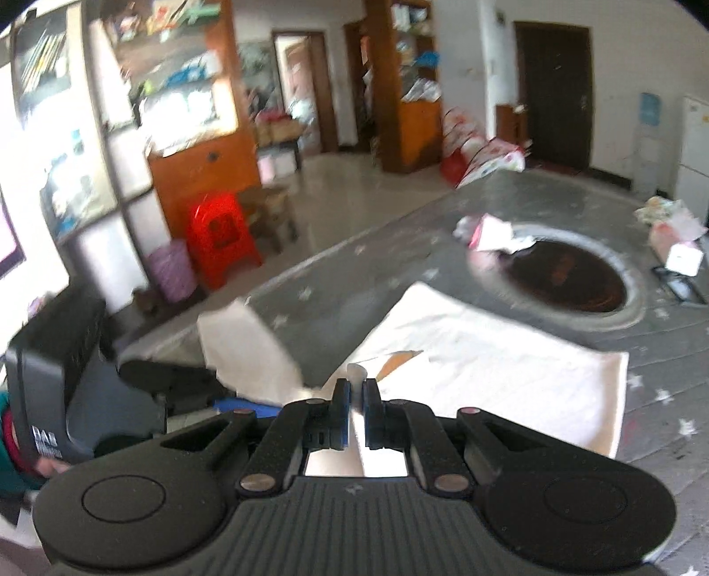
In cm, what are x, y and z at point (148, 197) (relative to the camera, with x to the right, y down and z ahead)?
(-117.0, -61.8, 153.0)

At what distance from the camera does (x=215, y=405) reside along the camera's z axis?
0.218 meters

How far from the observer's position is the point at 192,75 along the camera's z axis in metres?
1.506

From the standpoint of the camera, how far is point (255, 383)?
1.076 feet

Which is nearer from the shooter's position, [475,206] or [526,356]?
[526,356]

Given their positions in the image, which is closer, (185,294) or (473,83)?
(185,294)

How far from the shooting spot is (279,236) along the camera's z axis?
2181mm

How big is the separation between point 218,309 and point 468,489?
5.967 ft

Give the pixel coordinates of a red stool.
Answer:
(217, 238)

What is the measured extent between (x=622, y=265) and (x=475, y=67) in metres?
3.548

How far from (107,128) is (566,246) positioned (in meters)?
1.985

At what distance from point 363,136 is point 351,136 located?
0.917 feet

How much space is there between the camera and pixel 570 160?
3.297 m

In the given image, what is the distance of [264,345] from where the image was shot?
0.372 metres

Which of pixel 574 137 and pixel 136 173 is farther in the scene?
pixel 574 137

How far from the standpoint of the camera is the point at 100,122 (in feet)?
3.524

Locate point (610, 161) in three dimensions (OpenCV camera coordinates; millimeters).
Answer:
(3206, -1811, 2880)

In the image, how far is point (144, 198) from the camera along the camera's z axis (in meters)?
1.507
